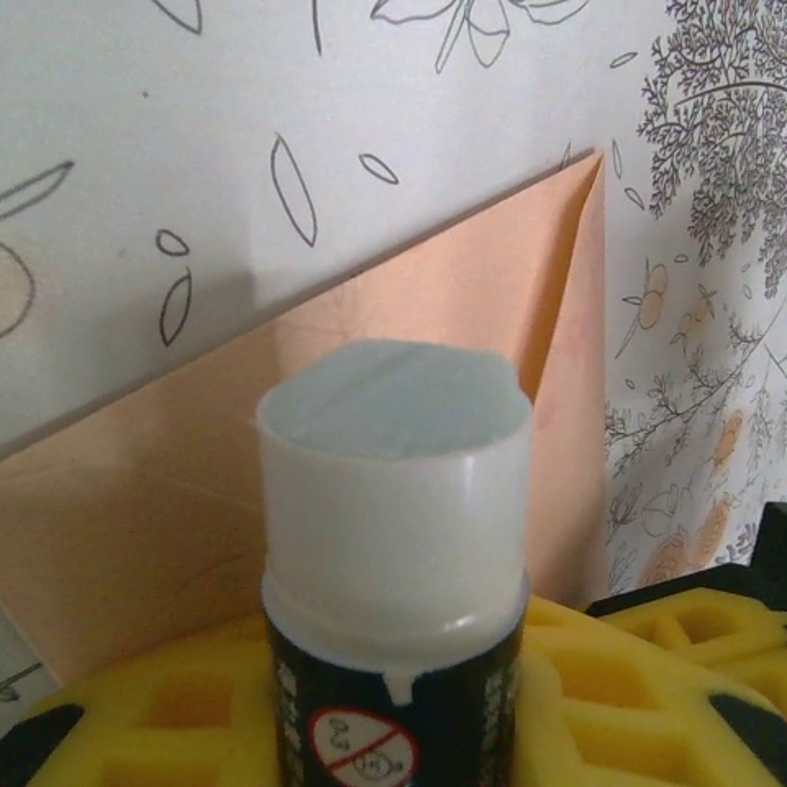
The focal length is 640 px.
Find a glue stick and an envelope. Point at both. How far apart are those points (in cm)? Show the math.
Glue stick: at (395, 443), depth ~ 4.7 cm
Envelope: at (110, 536), depth ~ 7.0 cm
Offset in the image plane ~ 3.3 cm
Depth offset = 7.0 - 4.7 = 2.3 cm
Straight-line distance = sqrt(offset in the image plane**2 + depth offset**2) = sqrt(3.3**2 + 2.3**2) = 4.0 cm
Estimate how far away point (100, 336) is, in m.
0.064
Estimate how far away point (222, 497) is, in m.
0.078
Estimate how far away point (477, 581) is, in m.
0.050
